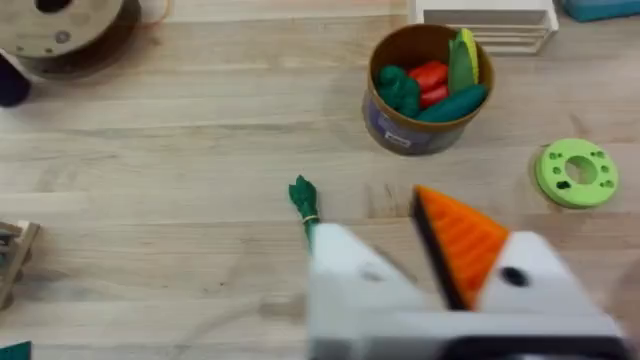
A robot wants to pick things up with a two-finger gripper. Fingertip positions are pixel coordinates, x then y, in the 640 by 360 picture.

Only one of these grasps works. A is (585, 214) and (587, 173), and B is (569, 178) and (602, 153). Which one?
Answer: B

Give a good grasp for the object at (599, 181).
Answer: [[571, 175], [602, 212]]

